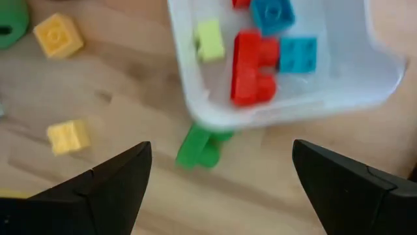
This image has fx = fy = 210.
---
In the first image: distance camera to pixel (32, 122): 0.256 meters
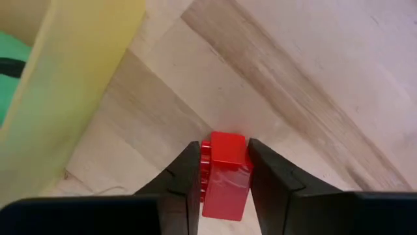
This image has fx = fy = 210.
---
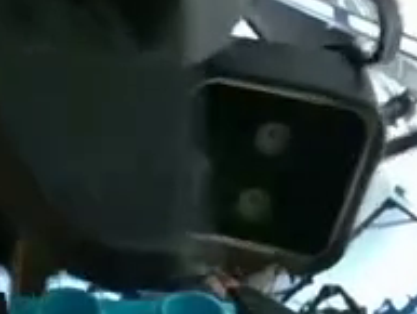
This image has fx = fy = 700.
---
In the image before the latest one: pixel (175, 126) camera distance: 0.124 meters
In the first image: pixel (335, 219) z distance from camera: 0.082 meters
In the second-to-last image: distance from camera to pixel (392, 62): 0.106 meters
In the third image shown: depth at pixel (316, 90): 0.173 meters
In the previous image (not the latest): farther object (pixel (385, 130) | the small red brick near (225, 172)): pixel (385, 130)
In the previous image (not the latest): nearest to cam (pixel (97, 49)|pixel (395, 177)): pixel (97, 49)
